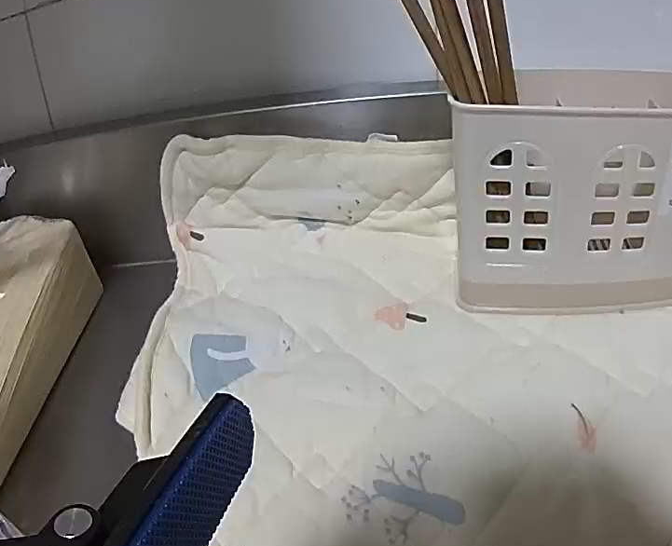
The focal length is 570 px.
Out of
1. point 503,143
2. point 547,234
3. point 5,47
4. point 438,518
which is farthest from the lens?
point 5,47

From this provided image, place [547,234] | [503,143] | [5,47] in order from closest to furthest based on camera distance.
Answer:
[503,143] < [547,234] < [5,47]

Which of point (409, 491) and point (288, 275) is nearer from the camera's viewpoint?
point (409, 491)

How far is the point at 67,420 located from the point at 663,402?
0.374 meters

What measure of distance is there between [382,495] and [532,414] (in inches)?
3.68

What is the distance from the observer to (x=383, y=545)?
0.248m

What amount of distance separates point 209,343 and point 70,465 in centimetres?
12.4

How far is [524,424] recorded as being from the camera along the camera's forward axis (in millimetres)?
288

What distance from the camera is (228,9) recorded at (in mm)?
385

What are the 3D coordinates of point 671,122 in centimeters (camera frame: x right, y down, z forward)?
(17.4, -8.0, 25.8)

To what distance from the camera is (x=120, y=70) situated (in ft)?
1.366

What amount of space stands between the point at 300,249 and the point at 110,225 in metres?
0.177

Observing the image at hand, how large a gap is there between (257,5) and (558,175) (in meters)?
0.246

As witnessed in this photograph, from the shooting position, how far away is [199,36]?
398 millimetres

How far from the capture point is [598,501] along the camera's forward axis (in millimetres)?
240

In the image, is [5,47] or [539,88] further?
[5,47]

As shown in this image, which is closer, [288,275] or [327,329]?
[327,329]

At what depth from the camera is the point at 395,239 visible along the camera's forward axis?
1.374ft

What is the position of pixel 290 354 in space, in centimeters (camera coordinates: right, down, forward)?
(-2.9, 5.0, 35.3)

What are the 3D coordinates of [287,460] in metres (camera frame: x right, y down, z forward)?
(-0.029, 0.099, 0.295)

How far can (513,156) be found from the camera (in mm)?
293

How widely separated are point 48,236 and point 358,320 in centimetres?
25.6

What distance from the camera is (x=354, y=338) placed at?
1.177ft
